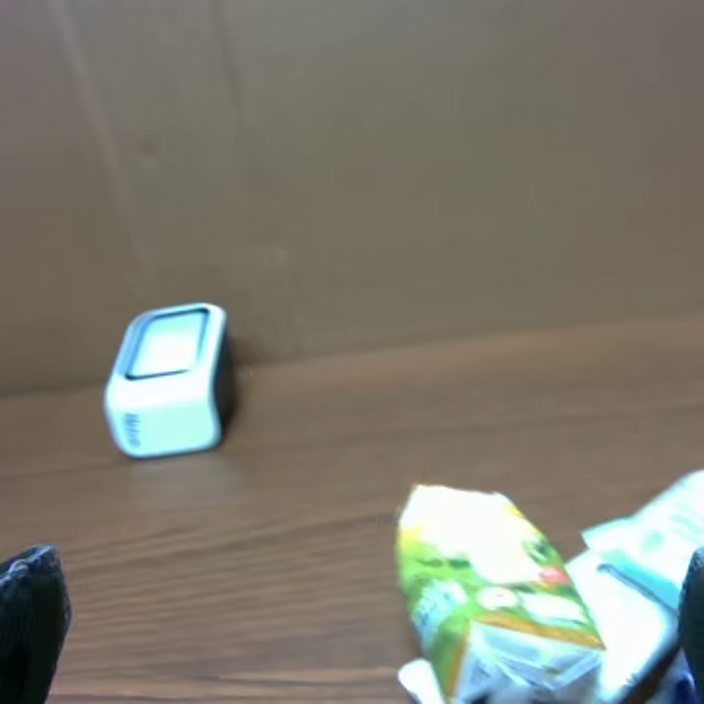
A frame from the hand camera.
State whether the packet @ <513, 646> appears left or right of the gripper. right
Give the vertical distance between the gripper's pointing direction and the packet @ <513, 646> in the hand-mounted camera view. (Unit: meters) Roughly is fine. Positive means up. -0.13
What's the range from the camera to the packet @ <513, 646> (meters)? Roughly is fine. 0.23
